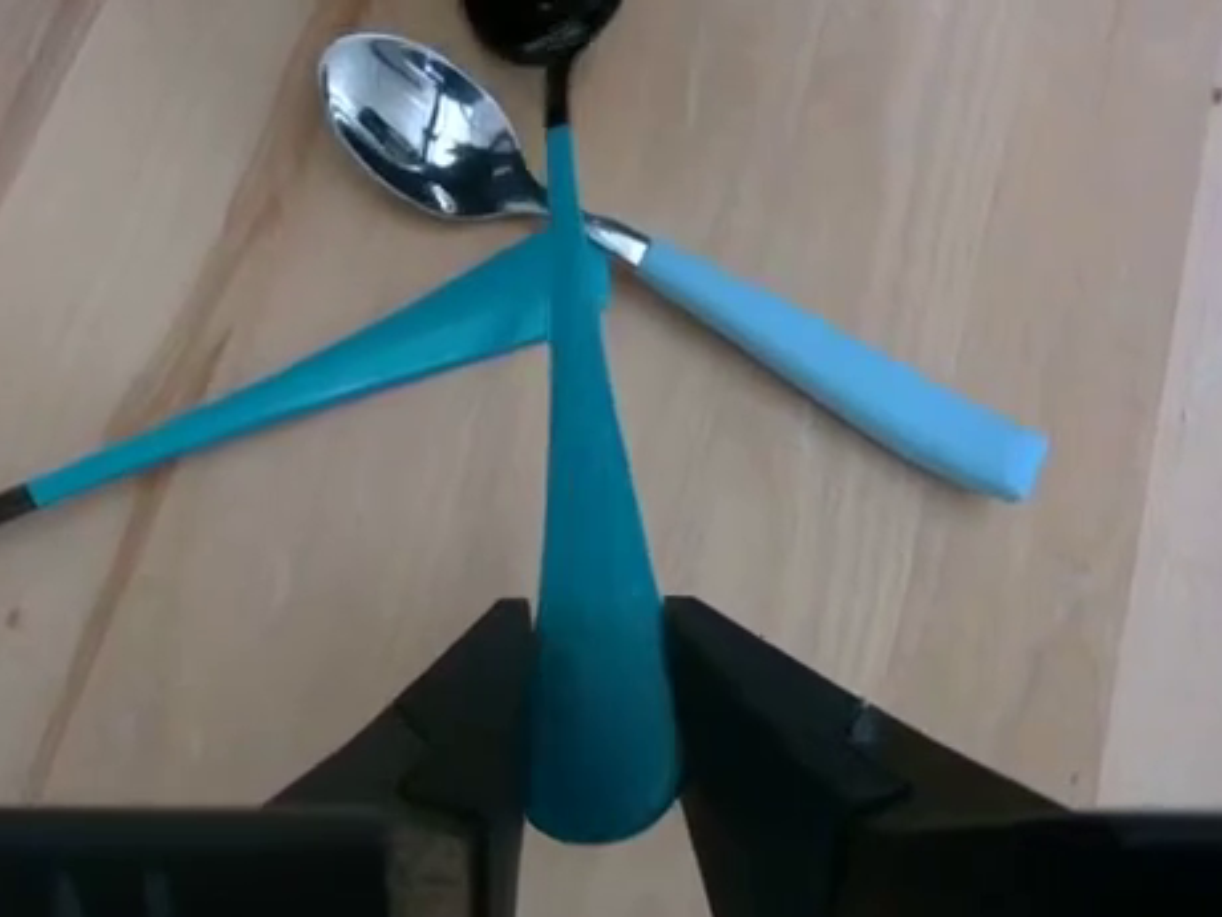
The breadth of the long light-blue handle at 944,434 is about 1.4 centimeters.
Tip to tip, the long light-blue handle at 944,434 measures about 8.6 centimeters.
